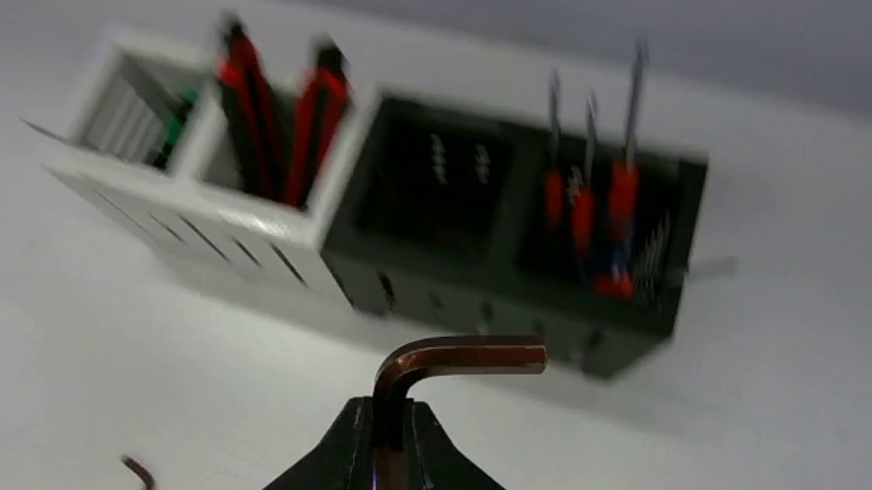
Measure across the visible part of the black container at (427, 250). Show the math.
Actual size ≈ 20.5 cm
Opposite edges: (340, 203), (683, 275)
Size in the image = √((683 − 340)² + (275 − 203)²) = 350 px
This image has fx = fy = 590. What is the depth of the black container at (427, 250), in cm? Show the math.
Distance from the camera = focal length × actual size / size in the image = 590 × 20.5 / 350 = 34.6 cm
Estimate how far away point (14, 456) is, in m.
0.47
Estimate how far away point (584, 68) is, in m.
0.52
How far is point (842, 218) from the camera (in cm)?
46.2
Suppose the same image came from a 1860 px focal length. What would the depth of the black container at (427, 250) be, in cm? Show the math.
Distance from the camera = focal length × actual size / size in the image = 1860 × 20.5 / 350 = 108.9 cm
